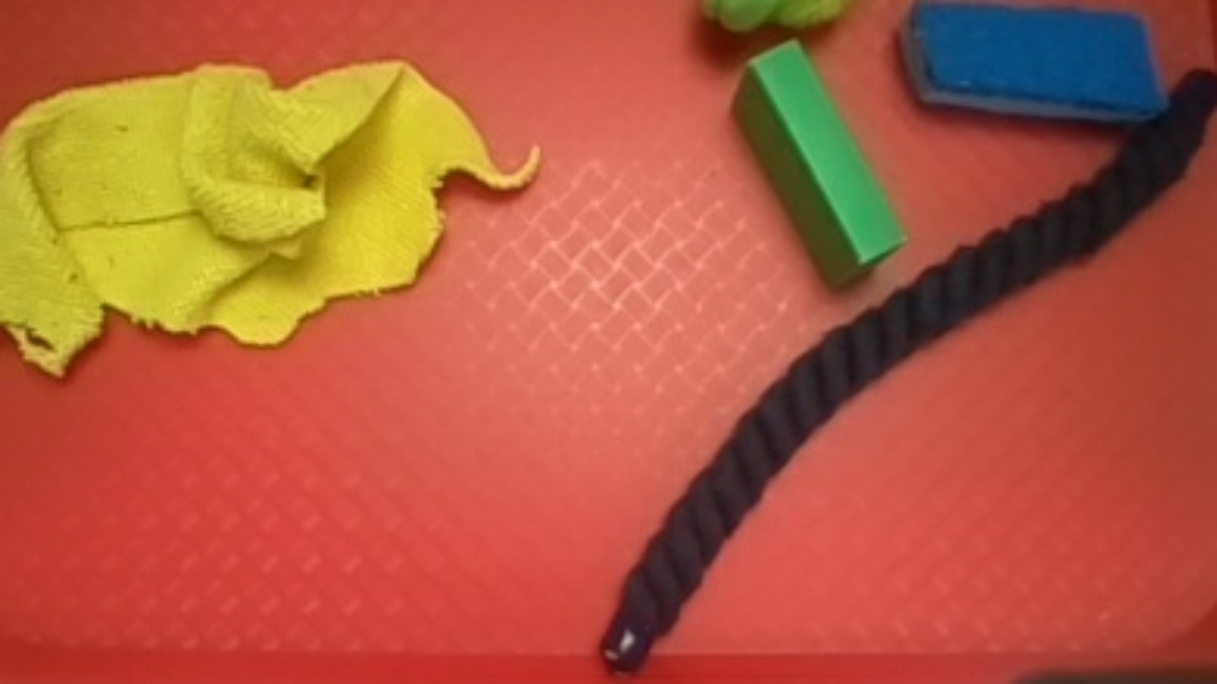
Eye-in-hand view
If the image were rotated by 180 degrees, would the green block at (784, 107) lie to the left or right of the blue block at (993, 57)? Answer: right
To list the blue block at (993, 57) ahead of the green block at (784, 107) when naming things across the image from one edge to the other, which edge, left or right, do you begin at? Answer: right
